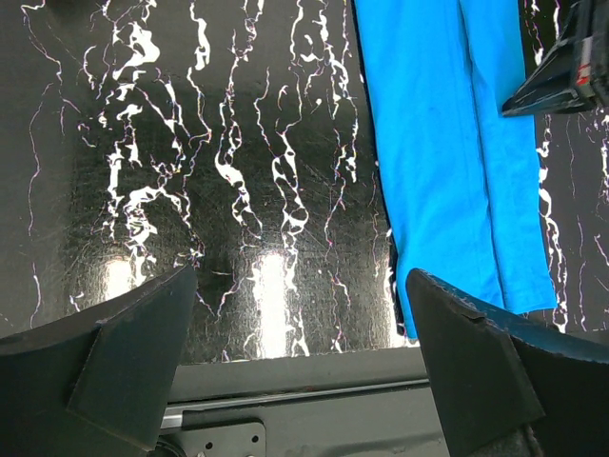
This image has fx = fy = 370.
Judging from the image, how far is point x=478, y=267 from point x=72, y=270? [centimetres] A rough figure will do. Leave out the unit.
41

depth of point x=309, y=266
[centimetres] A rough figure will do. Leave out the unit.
37

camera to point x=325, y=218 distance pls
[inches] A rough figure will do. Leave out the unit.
15

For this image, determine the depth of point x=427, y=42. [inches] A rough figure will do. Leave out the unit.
17

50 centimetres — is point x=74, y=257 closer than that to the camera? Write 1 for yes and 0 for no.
1

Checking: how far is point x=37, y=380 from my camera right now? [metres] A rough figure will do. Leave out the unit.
0.06

